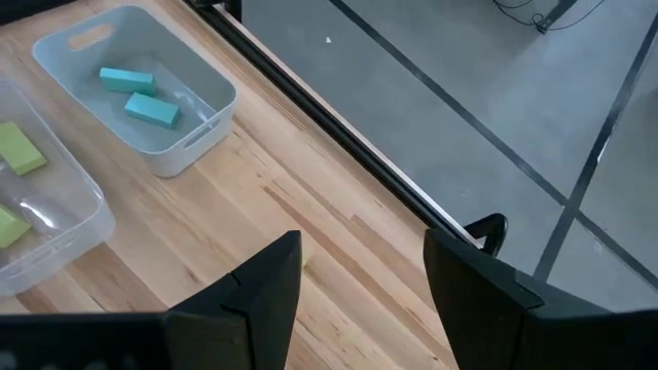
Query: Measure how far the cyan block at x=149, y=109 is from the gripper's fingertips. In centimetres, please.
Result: 43.5 cm.
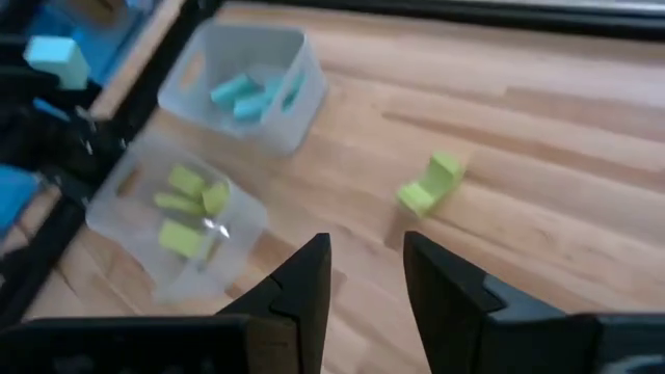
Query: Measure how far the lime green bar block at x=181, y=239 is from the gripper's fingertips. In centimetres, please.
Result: 36.1 cm.
